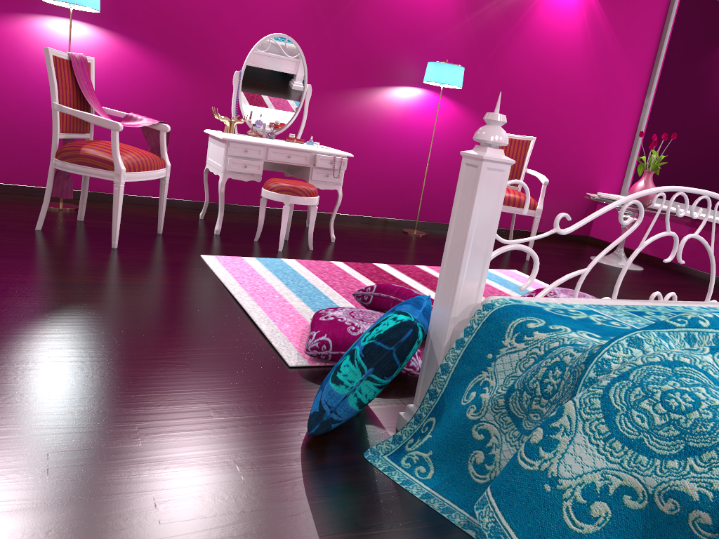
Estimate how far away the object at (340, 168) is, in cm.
394.6
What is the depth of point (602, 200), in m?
5.136
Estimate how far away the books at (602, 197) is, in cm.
517.4
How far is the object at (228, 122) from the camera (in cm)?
399.7
